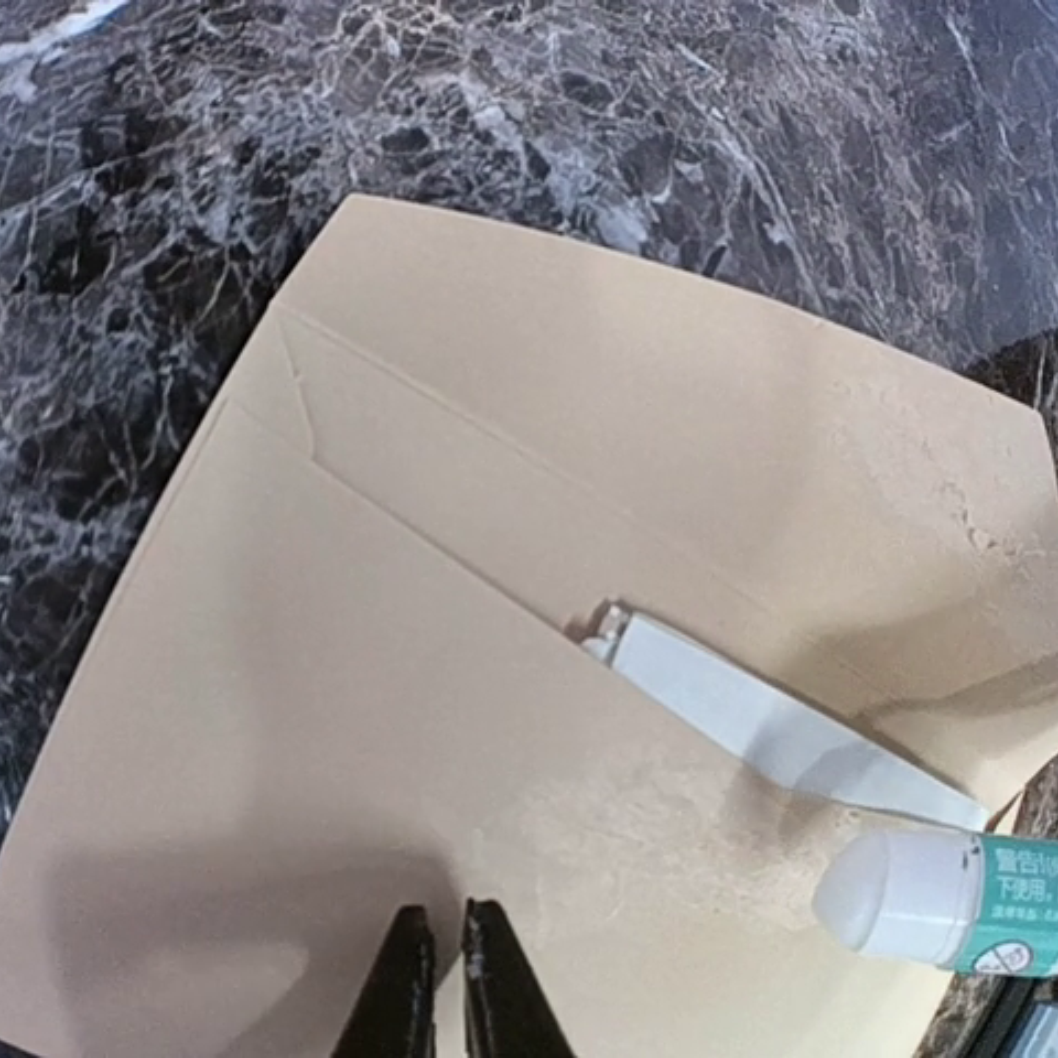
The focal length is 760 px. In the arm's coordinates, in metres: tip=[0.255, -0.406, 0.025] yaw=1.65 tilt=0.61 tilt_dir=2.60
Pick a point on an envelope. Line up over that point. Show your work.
Envelope: at (479, 430)
Spot straight below the gripper: (425, 905)
Error right in the picture: about 0.007 m
Error up in the picture: about 0.068 m
Picture right, in the arm's axes = (cos(yaw), sin(yaw)) = (cos(1.65), sin(1.65)) = (-0.079, 0.997)
Picture up, in the arm's axes = (-sin(yaw), cos(yaw)) = (-0.997, -0.079)
Move = error right * picture right + error up * picture up = 0.007 * (-0.079, 0.997) + 0.068 * (-0.997, -0.079) = (-0.068, 0.002) m
Goal = tip + move = (0.255, -0.406) + (-0.068, 0.002) = (0.187, -0.404) m
Distance to move = sqrt((-0.068)^2 + 0.002^2) = 0.068 m
Lined up already (within 0.02 m)? 0.068 >= 0.02, so no
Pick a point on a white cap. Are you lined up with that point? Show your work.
White cap: at (900, 893)
Spot straight below the gripper: (425, 905)
Error right in the picture: about 0.056 m
Error up in the picture: about 0.001 m
Picture right, in the arm's axes = (cos(yaw), sin(yaw)) = (cos(1.65), sin(1.65)) = (-0.079, 0.997)
Picture up, in the arm's axes = (-sin(yaw), cos(yaw)) = (-0.997, -0.079)
Move = error right * picture right + error up * picture up = 0.056 * (-0.079, 0.997) + 0.001 * (-0.997, -0.079) = (-0.005, 0.056) m
Goal = tip + move = (0.255, -0.406) + (-0.005, 0.056) = (0.250, -0.350) m
Distance to move = sqrt((-0.005)^2 + 0.056^2) = 0.056 m
Lined up (within 0.02 m)? 0.056 >= 0.02, so no
